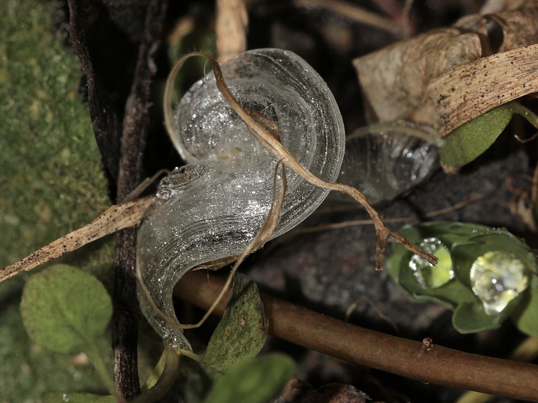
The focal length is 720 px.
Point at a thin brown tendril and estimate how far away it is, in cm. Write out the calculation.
Location: (295, 163)
Edges: (175, 66), (433, 264)
Size in the image = √((433 - 175)² + (264 - 66)²) = 325 px
True size ≈ 3.3 cm
Distance = focal length · true size / size in the image = 720 · 3.3 / 325 = 7.3 cm
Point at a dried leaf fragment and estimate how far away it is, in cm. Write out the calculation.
Location: (412, 72)
Edges: (368, 100), (474, 33)
Size in the image = √((474 - 368)² + (100 - 33)²) = 125 px
True size ≈ 1.6 cm
Distance = focal length · true size / size in the image = 720 · 1.6 / 125 = 9.2 cm
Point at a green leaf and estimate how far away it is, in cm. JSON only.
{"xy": [404, 258], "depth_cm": 8.4}
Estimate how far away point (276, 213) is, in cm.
7.2
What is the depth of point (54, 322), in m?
0.069
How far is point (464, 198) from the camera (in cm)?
9.3
